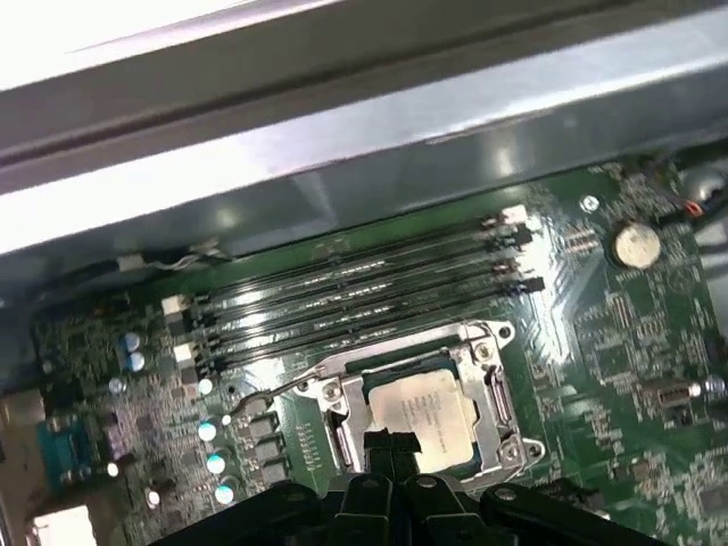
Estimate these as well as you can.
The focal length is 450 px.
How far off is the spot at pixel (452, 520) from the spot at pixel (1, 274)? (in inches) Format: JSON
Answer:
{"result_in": 5.4}
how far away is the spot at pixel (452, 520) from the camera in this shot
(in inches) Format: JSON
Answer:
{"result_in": 3.7}
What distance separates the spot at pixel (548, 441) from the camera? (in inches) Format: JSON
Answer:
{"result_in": 8.2}
